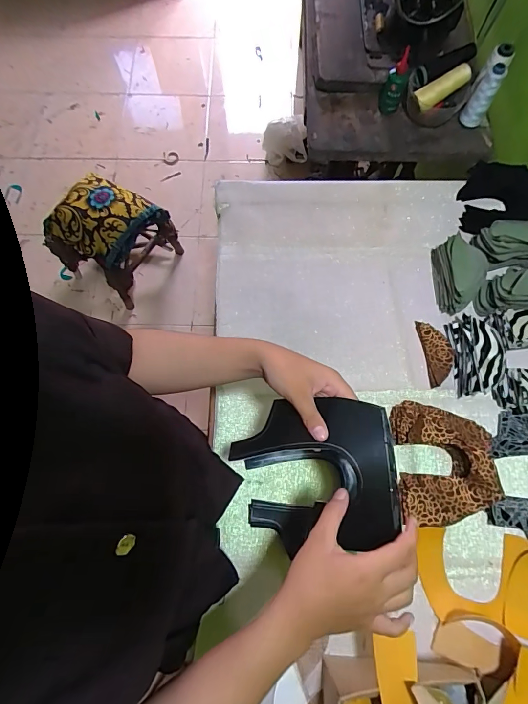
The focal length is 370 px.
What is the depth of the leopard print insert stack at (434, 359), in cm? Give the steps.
Edges: (422, 322), (439, 386)
Real size ≈ 11.2 cm
Size in the image = √((439 − 422)² + (386 − 322)²) = 66 px
Depth = focal length × real size / size in the image = 370 × 11.2 / 66 = 62.8 cm
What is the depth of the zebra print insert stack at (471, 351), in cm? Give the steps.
Edges: (470, 315), (485, 393)
Real size ≈ 12.9 cm
Size in the image = √((485 − 470)² + (393 − 315)²) = 79 px
Depth = focal length × real size / size in the image = 370 × 12.9 / 79 = 60.4 cm
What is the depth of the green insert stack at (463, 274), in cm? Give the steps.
Edges: (458, 232), (458, 313)
Real size ≈ 13.9 cm
Size in the image = 313 − 232 = 81 px
Depth = focal length × real size / size in the image = 370 × 13.9 / 81 = 63.5 cm
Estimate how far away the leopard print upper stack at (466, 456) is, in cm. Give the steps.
Edges: (434, 406), (434, 527)
Real size ≈ 18.0 cm
Size in the image = 527 − 406 = 121 px
Depth = focal length × real size / size in the image = 370 × 18.0 / 121 = 55.0 cm
